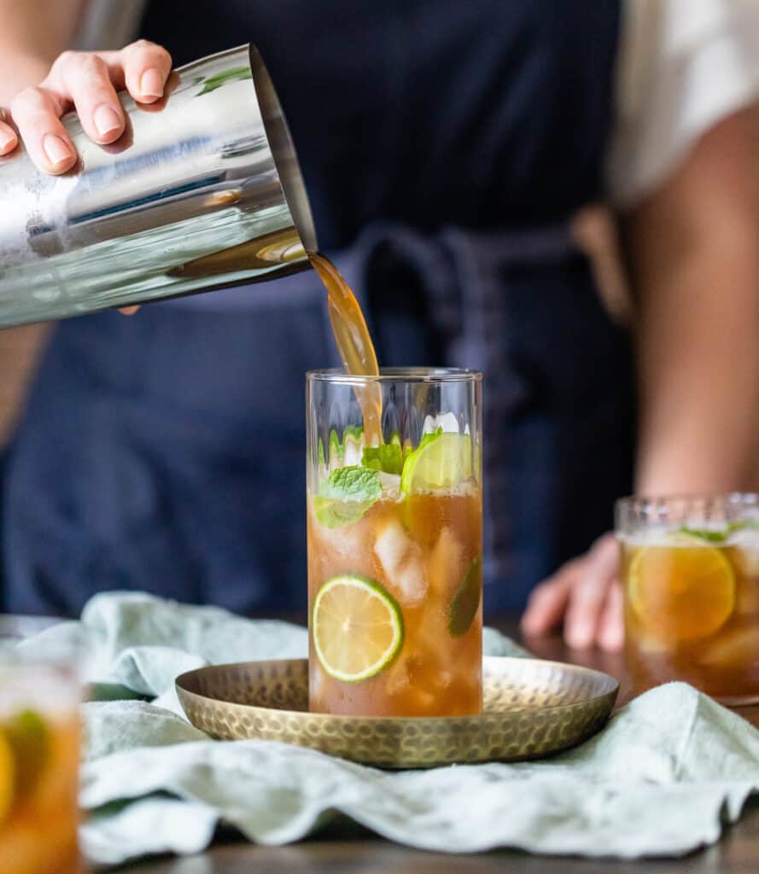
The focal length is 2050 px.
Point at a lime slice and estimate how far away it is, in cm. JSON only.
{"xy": [355, 627], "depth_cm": 83.8}
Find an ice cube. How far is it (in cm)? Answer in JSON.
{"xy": [400, 562], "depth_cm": 83.4}
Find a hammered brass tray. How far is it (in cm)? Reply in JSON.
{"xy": [404, 741], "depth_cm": 78.5}
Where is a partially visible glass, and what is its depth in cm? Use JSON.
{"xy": [396, 544], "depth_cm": 83.4}
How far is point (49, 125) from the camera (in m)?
0.886
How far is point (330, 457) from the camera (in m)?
0.862
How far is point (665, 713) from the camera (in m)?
0.829
